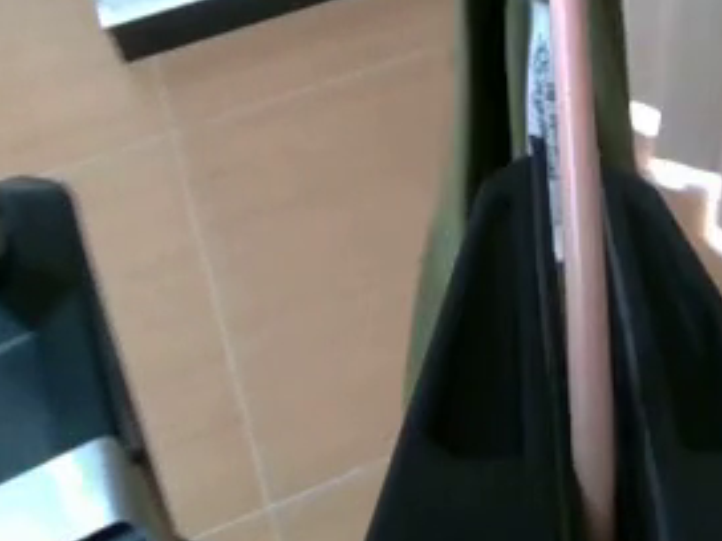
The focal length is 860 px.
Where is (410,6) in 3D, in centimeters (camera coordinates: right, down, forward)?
(11.2, -57.5, 184.9)

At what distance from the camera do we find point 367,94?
171.6 centimetres

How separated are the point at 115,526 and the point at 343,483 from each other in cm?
84.0

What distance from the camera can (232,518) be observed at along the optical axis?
1258 mm

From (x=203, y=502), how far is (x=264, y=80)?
88.8 cm

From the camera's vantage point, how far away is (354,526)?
1210 millimetres

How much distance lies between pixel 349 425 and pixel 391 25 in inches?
36.42

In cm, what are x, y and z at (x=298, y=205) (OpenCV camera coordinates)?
(-10.3, -11.8, 157.9)

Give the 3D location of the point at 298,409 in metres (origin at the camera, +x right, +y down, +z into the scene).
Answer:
(-0.085, 0.207, 1.332)

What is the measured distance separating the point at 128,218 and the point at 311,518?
705mm

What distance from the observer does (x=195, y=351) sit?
4.733ft

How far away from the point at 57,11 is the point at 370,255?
111.3cm

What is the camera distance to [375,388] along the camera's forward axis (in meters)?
1.321

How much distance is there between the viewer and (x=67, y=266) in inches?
21.50

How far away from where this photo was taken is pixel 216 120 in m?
1.765

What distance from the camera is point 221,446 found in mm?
1329

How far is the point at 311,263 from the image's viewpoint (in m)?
1.492
